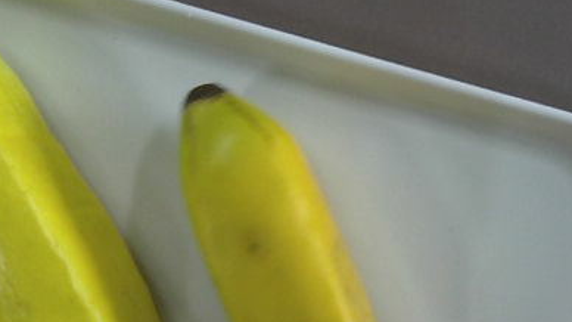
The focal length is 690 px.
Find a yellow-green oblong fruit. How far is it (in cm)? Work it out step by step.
Location: (292, 293)
Edges: (225, 311), (353, 266)
Span in the image = √((353 - 225)² + (311 - 266)²) = 136 px
Actual span ≈ 3.5 cm
Depth = focal length · actual span / span in the image = 690 · 3.5 / 136 = 17.8 cm
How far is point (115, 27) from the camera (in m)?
0.20
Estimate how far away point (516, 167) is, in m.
0.20
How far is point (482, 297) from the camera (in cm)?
19.8
